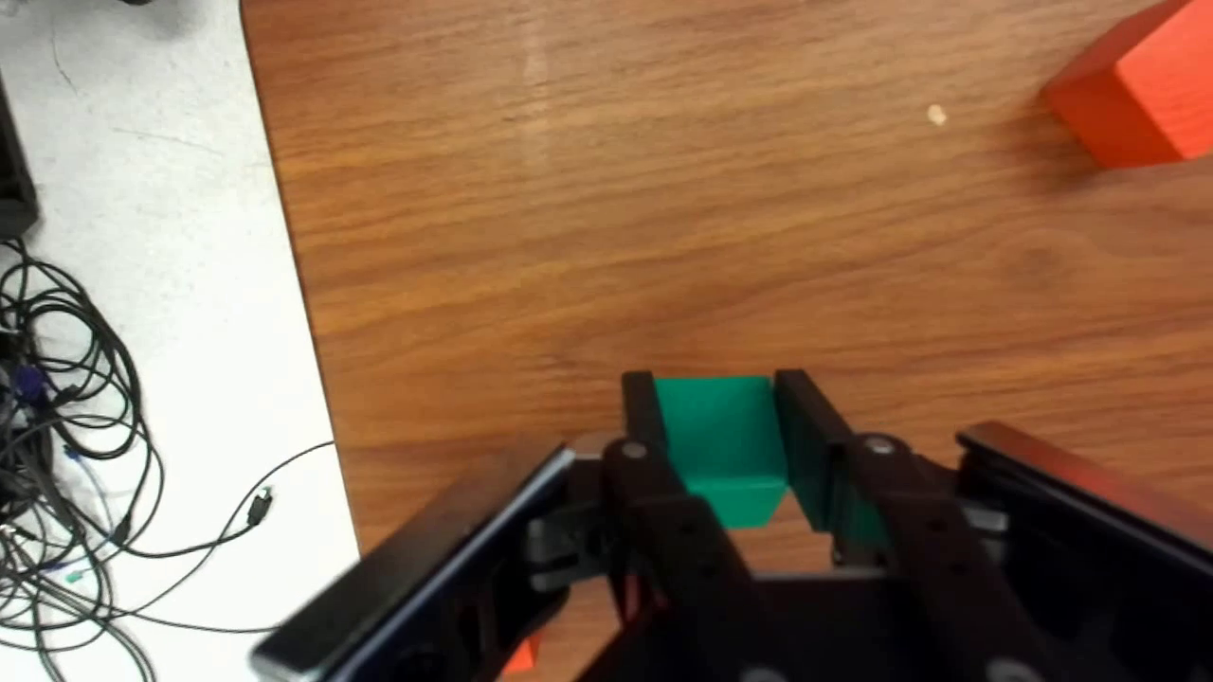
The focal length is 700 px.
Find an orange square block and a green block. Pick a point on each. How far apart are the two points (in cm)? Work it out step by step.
Orange square block: pixel (1131, 96), depth ≈ 15.6 cm
Green block: pixel (717, 410), depth ≈ 16.6 cm
Gap across the image ≈ 11.5 cm
Depth gap = 16.6 - 15.6 = 1.0 cm
Total distance = √(gap across the image² + depth gap²) = √(11.5² + 1.0²) = 11.5 cm
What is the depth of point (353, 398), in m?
0.215
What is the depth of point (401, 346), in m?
0.212
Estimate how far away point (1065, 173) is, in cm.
18.8
